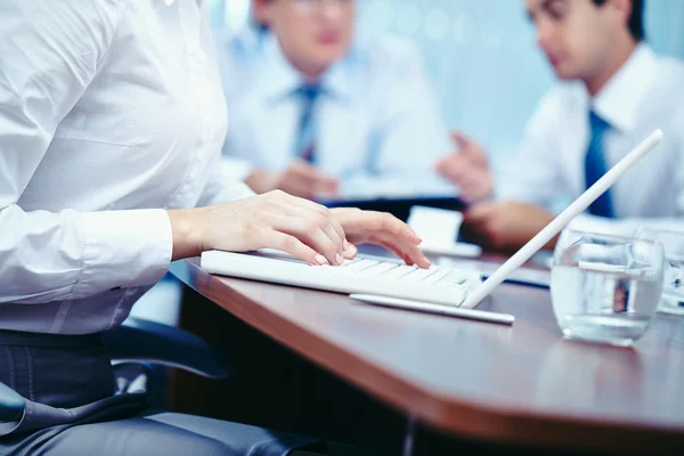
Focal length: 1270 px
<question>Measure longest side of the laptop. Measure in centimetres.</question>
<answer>38.6</answer>
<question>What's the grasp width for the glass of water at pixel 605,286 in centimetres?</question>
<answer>8.2</answer>
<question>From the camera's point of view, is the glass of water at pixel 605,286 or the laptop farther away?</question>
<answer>laptop</answer>
